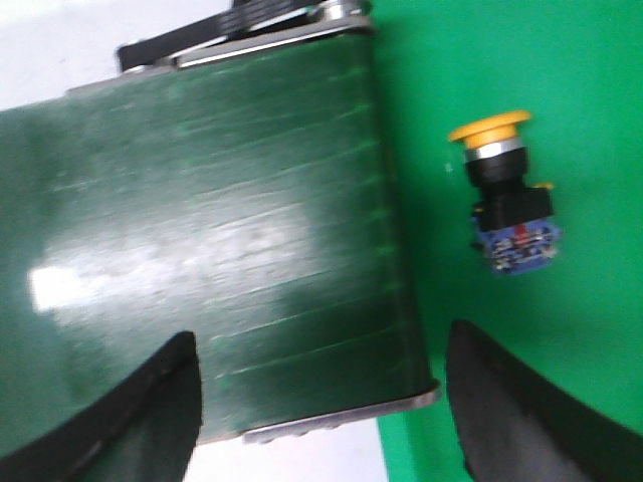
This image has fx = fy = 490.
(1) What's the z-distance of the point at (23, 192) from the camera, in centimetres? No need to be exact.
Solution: 21 centimetres
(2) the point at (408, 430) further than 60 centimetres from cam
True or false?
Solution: false
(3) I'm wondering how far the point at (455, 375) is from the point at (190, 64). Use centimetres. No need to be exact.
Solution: 16 centimetres
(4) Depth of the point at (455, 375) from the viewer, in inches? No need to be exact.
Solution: 4 inches
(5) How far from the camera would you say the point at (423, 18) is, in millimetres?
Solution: 272 millimetres
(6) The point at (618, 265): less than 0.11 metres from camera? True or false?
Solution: false
